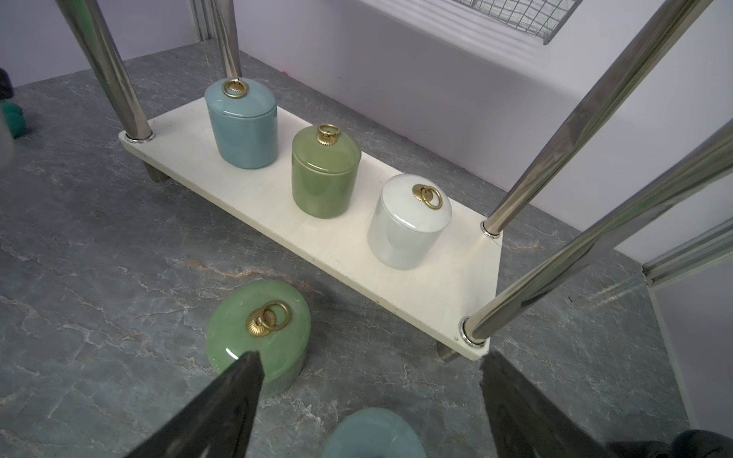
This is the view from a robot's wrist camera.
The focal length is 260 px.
Question: If the image were displayed upside down on a monitor, which of the pale blue canister at (240, 102) or the glossy white ceramic canister at (413, 212) would a viewer see further up the screen?
Answer: The glossy white ceramic canister.

Question: After mirroring the image top-to-bottom, on which side of the gripper, right or left, would the pale blue canister at (240, 102) sit?
Answer: Left.

Question: In image pixel coordinates, with x growing rightward, does the pale blue canister at (240, 102) have a smaller x value than the glossy white ceramic canister at (413, 212)?
Answer: Yes.

